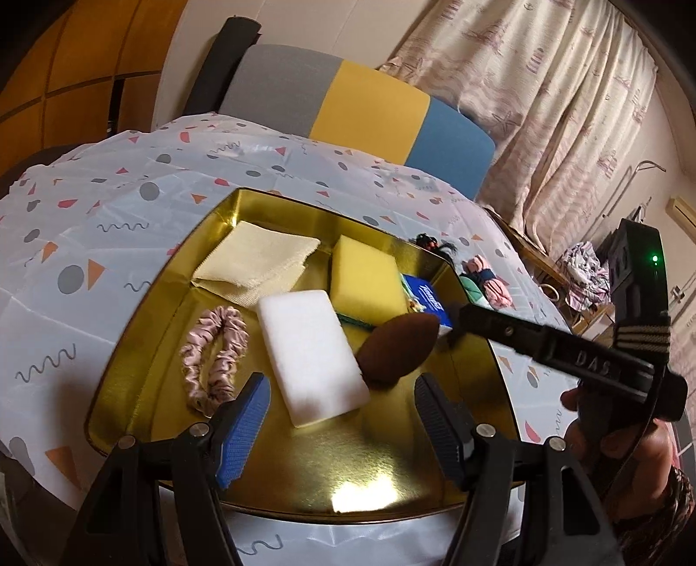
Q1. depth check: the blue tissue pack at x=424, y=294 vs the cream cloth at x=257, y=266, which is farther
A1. The blue tissue pack

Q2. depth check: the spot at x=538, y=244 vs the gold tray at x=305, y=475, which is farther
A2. The spot at x=538, y=244

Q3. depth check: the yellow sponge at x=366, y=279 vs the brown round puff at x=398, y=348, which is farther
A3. The yellow sponge

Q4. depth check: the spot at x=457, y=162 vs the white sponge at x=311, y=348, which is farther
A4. The spot at x=457, y=162

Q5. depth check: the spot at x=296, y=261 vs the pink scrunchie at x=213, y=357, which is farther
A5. The spot at x=296, y=261

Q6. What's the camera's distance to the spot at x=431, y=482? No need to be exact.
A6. Roughly 0.16 metres

